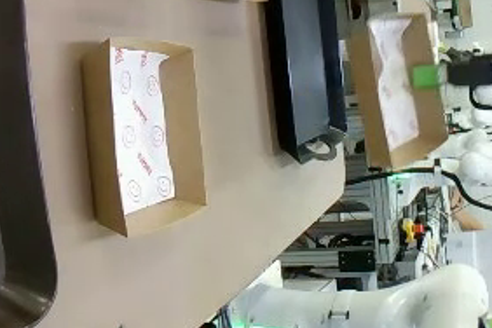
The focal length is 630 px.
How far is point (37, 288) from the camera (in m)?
0.34
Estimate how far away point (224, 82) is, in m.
0.67
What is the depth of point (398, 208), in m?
2.59
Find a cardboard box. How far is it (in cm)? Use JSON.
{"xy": [177, 70], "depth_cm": 54.4}
